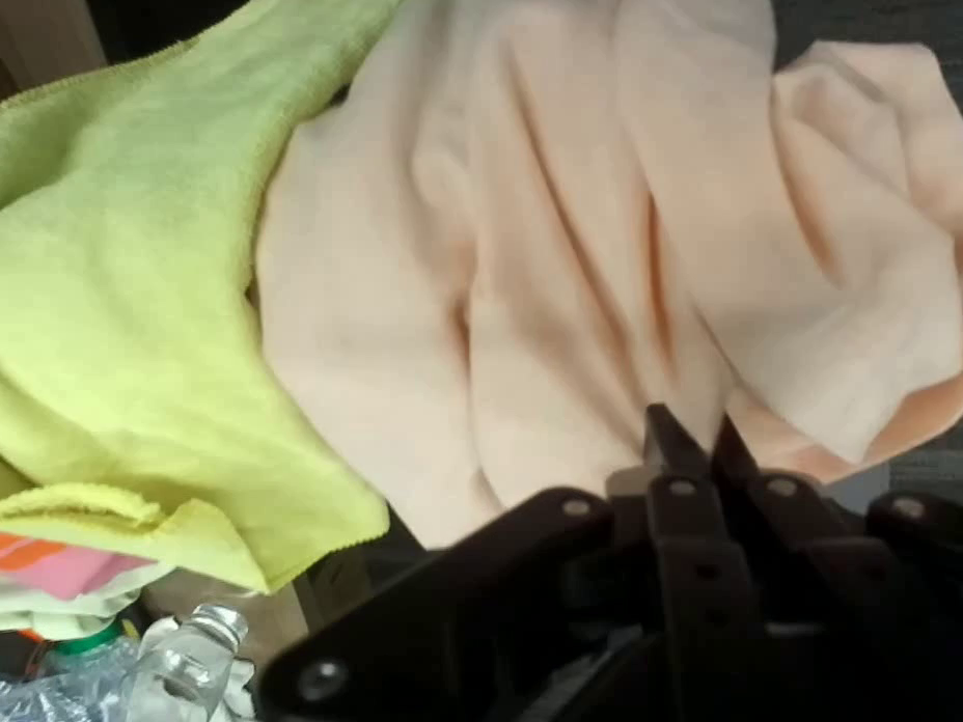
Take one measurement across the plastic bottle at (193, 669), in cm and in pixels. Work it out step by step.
Actual size ≈ 9.2 cm
Endpoints: (146, 652), (227, 682)
Apparent size = √((227 − 146)² + (682 − 652)²) = 86 px
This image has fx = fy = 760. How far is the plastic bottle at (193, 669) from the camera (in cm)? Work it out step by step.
Depth = focal length × actual size ÷ apparent size = 760 × 9.2 ÷ 86 = 81.3 cm
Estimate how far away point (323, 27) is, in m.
0.231
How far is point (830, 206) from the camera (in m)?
0.173
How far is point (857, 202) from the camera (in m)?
0.172
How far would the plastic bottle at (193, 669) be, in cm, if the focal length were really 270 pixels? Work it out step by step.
Depth = focal length × actual size ÷ apparent size = 270 × 9.2 ÷ 86 = 28.9 cm
